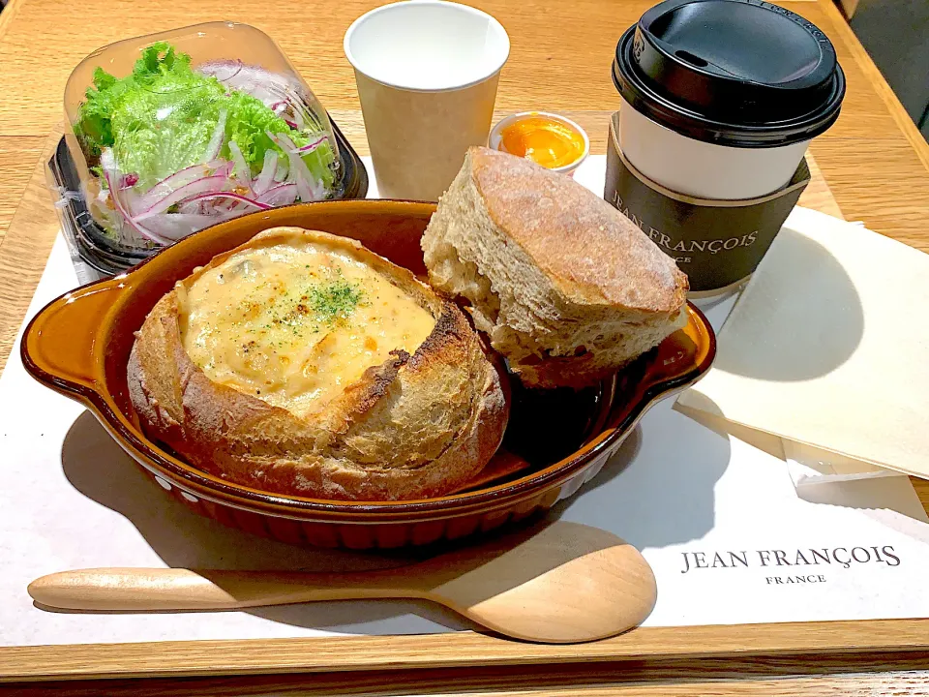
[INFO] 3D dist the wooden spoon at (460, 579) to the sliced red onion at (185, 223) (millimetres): 189
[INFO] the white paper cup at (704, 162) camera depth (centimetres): 36.5
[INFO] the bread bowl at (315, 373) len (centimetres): 11.8
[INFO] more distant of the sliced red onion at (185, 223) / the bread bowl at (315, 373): sliced red onion
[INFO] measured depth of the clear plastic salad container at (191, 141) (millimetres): 402
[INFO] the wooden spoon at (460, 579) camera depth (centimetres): 30.7
